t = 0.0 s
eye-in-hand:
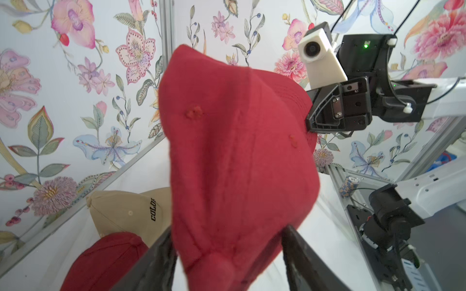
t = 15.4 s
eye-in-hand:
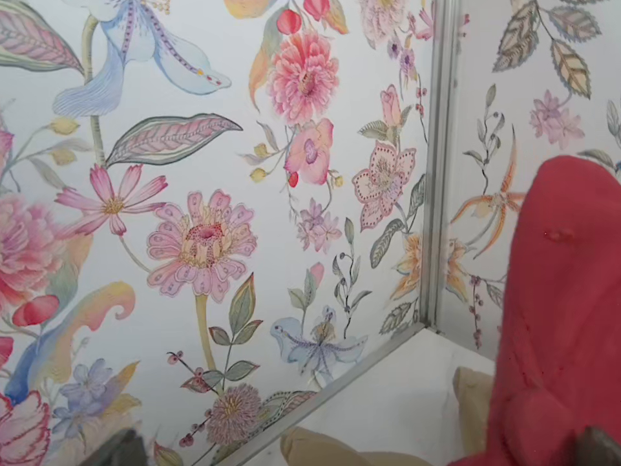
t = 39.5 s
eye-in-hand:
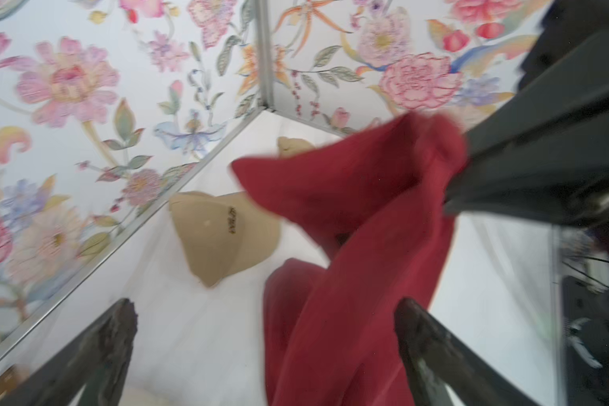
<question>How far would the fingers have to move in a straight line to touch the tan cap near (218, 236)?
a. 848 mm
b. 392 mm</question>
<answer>b</answer>
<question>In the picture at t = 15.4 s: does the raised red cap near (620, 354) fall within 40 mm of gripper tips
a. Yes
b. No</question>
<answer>b</answer>
